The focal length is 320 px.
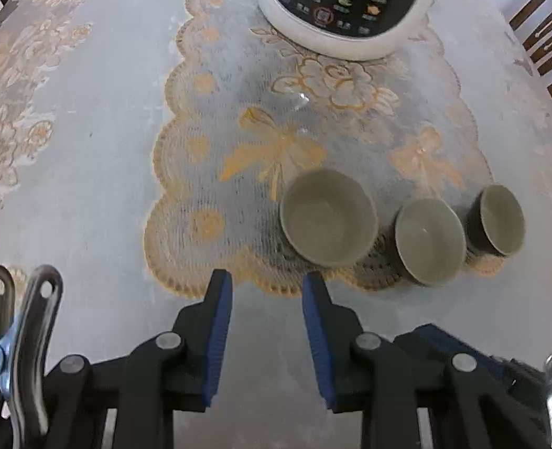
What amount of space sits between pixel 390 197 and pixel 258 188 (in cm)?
9.9

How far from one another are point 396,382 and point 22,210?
23.8 centimetres

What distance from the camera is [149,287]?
7.14 inches

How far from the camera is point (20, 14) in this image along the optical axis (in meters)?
0.22

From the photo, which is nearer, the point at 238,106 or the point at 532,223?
the point at 238,106

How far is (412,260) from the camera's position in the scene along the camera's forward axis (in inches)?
8.14

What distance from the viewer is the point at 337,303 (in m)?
0.20

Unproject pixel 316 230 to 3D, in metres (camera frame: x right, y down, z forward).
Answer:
(0.025, 0.004, 0.195)

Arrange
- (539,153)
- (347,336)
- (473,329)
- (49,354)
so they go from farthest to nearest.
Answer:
1. (539,153)
2. (473,329)
3. (49,354)
4. (347,336)

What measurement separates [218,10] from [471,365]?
326 mm

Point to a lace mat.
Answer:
(225, 164)

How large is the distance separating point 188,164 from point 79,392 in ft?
0.57

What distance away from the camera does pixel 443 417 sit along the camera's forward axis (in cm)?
6.3

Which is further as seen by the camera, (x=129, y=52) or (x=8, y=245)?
(x=129, y=52)

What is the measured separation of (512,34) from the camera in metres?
0.39

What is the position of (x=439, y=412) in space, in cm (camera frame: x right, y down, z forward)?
(4.3, 5.0, 6.6)

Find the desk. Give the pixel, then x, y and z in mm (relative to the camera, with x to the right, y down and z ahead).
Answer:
[78, 206], at (-131, -9, 185)

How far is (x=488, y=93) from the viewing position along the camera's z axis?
0.30 metres

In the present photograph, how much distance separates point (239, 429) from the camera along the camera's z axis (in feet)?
0.55
